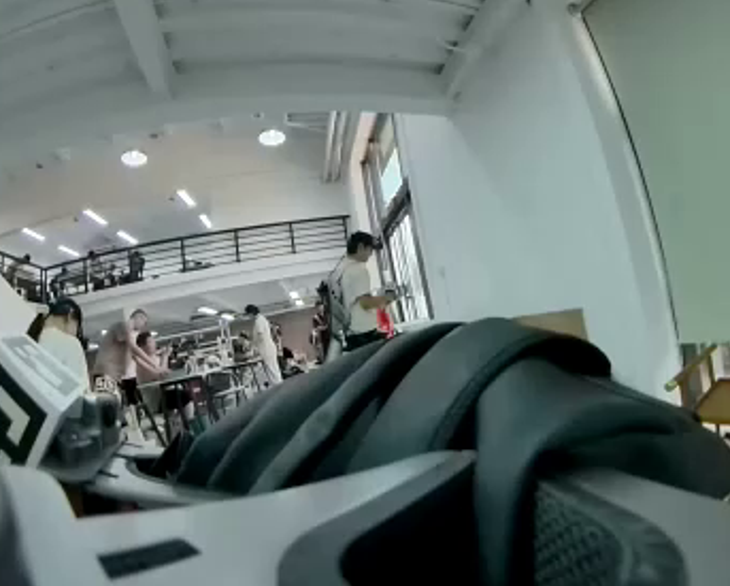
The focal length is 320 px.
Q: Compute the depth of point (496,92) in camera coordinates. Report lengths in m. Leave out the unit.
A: 1.71
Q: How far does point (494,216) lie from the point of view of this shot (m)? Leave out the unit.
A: 1.96
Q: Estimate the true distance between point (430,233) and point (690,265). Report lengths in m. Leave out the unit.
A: 2.40
